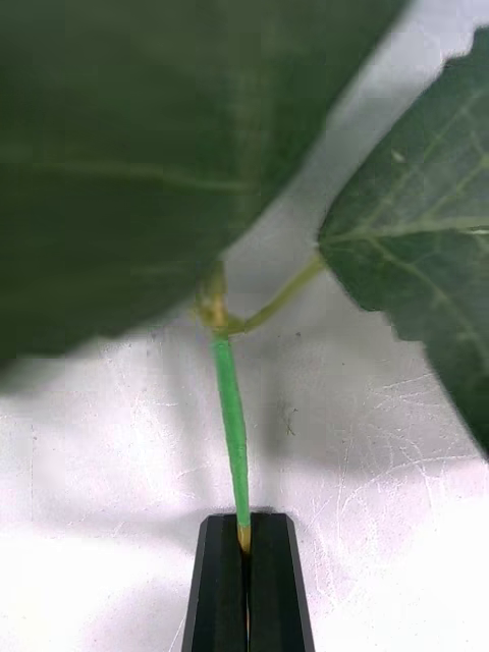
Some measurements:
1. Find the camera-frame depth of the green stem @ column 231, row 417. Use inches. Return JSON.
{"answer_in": 4}
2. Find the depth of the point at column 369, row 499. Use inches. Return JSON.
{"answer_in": 4}
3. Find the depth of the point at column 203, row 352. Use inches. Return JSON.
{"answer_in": 4}
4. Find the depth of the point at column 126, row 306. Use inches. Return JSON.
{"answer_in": 3}
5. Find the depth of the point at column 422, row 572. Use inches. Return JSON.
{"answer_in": 4}
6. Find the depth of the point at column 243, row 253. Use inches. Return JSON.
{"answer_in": 3}
